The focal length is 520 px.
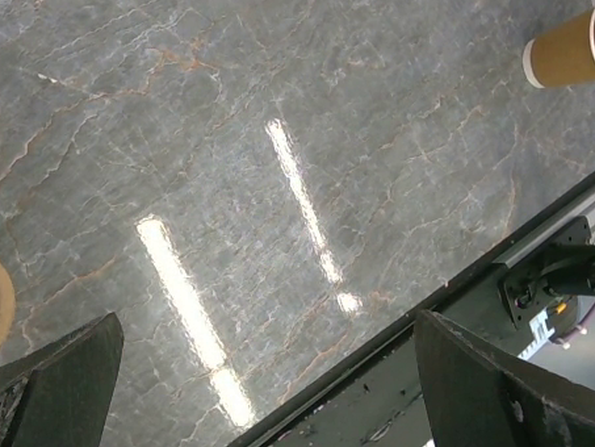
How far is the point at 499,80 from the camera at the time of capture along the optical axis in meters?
0.64

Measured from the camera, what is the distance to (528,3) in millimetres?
679

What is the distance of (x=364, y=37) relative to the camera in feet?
1.72

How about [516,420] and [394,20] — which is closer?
[516,420]

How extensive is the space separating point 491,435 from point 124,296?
13.04 inches

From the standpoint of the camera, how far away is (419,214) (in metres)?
0.56

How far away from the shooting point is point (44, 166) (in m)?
0.35

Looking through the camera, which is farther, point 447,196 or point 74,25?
point 447,196

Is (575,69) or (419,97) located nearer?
(419,97)

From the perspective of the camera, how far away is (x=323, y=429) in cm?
47.3

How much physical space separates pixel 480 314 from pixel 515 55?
322 millimetres

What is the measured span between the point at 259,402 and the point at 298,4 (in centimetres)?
35.9

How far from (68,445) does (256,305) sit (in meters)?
0.34

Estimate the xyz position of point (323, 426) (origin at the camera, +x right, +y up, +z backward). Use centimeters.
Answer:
(2.4, -19.1, -47.4)

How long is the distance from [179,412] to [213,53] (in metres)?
0.29

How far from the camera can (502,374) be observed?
0.313ft

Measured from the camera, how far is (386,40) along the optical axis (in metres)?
0.54

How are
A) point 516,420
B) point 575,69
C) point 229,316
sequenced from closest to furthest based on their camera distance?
point 516,420 < point 229,316 < point 575,69

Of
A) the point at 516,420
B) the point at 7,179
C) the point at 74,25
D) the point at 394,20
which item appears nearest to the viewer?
the point at 516,420

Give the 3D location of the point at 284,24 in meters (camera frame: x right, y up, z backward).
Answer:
(-0.013, 0.177, -0.473)

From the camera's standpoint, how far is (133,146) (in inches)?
15.40

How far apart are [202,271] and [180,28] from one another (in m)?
0.20

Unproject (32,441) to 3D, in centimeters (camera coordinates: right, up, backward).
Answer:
(-4.9, -4.0, -8.9)
